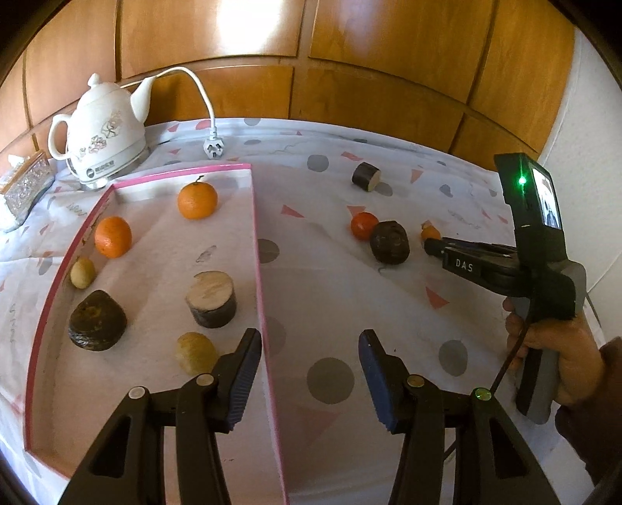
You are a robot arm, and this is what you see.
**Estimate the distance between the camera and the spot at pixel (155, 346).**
Roughly 13 centimeters.

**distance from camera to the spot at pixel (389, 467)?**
Approximately 10 centimeters.

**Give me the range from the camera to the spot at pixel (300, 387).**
It's roughly 14 centimeters from the lens.

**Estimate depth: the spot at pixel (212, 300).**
It's roughly 13 centimeters from the lens.

